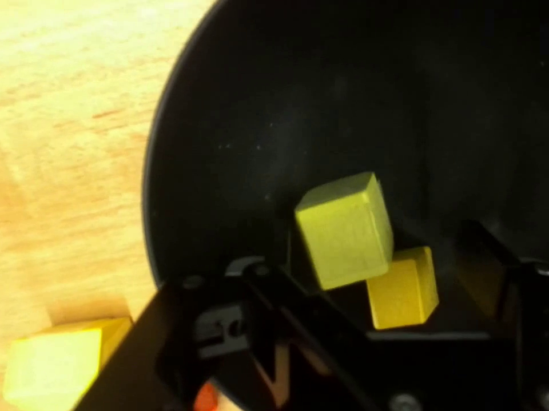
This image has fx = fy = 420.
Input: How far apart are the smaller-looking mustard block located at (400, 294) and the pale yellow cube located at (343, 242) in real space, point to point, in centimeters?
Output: 3.5
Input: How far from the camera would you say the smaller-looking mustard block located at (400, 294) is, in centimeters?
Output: 15.8
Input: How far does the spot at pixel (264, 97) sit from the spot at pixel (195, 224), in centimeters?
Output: 5.3
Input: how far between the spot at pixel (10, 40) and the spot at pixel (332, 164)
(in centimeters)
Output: 14.0
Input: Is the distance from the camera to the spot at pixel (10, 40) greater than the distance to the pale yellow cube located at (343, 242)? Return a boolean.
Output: true
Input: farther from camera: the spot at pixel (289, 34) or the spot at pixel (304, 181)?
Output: spot at pixel (304, 181)
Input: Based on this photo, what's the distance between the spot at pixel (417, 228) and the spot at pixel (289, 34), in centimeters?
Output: 9.6
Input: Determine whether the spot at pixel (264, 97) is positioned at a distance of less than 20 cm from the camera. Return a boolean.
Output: true
